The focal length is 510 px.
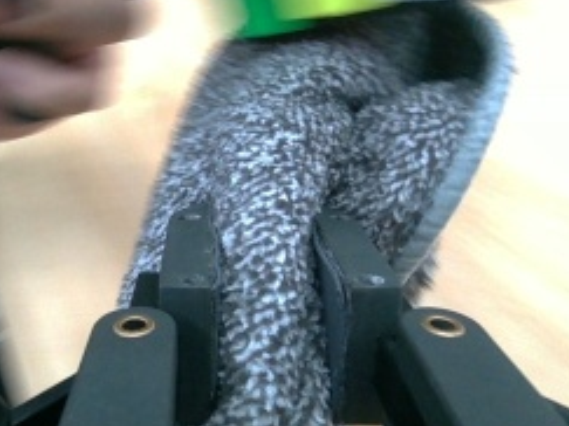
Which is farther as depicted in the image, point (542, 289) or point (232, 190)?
point (542, 289)

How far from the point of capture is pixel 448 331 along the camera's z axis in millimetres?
75

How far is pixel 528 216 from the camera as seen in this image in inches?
9.77

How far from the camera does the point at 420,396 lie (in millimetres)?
64

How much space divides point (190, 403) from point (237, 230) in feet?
0.105

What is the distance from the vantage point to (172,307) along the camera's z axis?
71 mm

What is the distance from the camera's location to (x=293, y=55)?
14.5 centimetres

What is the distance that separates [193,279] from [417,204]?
0.055 metres

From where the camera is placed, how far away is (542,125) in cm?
29.4

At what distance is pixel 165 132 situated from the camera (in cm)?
30.7

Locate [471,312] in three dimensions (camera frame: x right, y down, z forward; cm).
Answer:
(7.3, 3.9, 21.2)

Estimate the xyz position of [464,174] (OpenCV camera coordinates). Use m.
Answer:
(0.036, -0.008, 0.110)

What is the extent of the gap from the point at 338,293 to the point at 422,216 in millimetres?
39

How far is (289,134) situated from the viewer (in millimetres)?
117

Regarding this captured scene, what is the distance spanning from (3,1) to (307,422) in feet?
0.482

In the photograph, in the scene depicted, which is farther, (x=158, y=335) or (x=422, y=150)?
(x=422, y=150)

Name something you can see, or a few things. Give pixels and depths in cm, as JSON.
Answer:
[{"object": "bunched grey speckled cloth", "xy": [307, 169], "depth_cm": 10.6}]

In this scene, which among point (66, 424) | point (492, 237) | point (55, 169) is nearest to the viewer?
point (66, 424)
